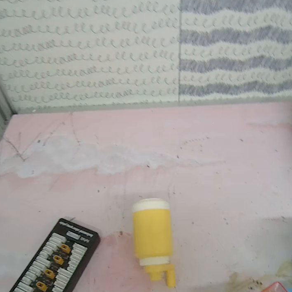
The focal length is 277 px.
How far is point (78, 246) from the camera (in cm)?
38.3
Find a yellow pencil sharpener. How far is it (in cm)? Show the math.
Pixel: (151, 241)
Opposite edges: (133, 245), (172, 242)
Size in the image = √((172 - 133)² + (245 - 242)²) = 39 px
Actual size ≈ 4.5 cm
Distance from the camera = focal length × actual size / size in the image = 277 × 4.5 / 39 = 32.0 cm
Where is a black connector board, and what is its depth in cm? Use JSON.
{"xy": [52, 276], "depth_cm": 35.7}
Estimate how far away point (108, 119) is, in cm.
58.6
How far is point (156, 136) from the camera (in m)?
0.544
